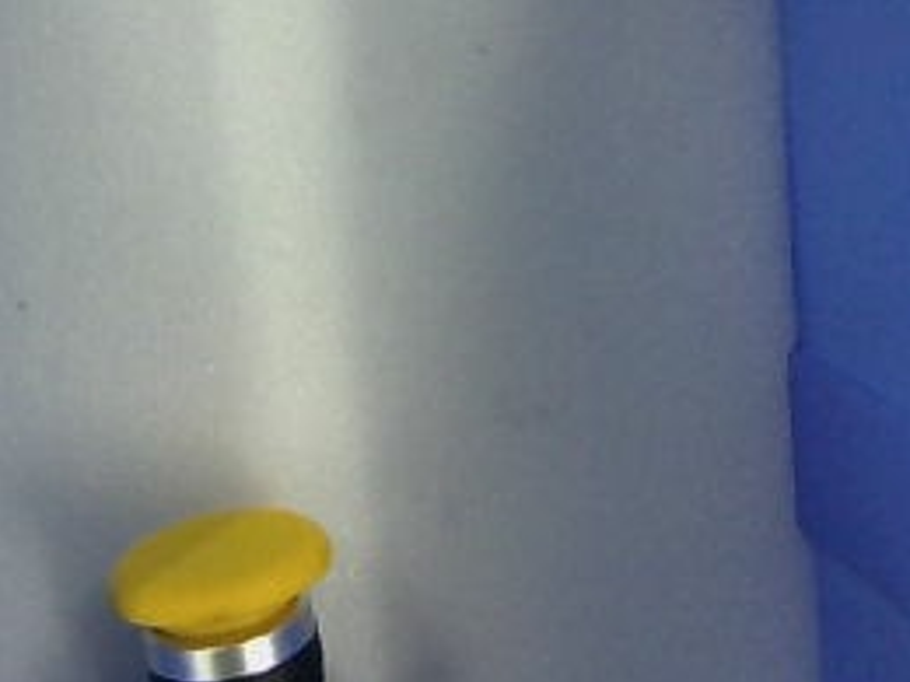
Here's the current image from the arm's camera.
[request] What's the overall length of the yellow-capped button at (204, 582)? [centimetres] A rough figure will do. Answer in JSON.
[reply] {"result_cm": 4}
